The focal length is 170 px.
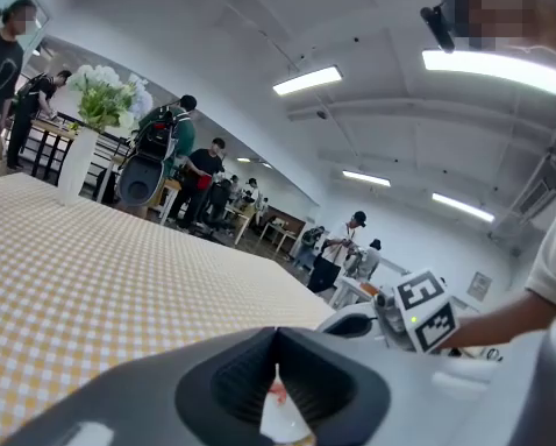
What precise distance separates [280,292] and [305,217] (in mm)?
4644

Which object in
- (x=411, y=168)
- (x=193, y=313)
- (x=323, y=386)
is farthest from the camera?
(x=411, y=168)

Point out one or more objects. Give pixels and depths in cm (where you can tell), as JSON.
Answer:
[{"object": "shrimp", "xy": [277, 387], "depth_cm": 19.1}, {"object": "plate", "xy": [284, 419]}]

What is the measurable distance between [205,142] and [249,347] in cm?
564.5

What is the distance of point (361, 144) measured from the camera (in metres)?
3.73

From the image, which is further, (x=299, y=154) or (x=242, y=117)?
(x=299, y=154)

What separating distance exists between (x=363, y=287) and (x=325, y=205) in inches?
153.32

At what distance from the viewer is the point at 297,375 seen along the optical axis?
0.08m

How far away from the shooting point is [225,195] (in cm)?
274.0

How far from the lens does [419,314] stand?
0.15 m

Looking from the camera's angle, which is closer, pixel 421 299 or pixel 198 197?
pixel 421 299

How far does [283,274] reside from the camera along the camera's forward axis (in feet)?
2.84

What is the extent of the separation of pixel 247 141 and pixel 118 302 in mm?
4077

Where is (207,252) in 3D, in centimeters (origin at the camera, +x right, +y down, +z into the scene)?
(-25.6, 10.4, 60.2)

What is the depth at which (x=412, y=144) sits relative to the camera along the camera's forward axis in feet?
9.09

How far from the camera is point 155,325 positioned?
19.7cm

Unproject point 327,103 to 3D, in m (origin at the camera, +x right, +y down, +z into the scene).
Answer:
(0.989, -2.407, 3.135)

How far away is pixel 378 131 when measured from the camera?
119.48 inches
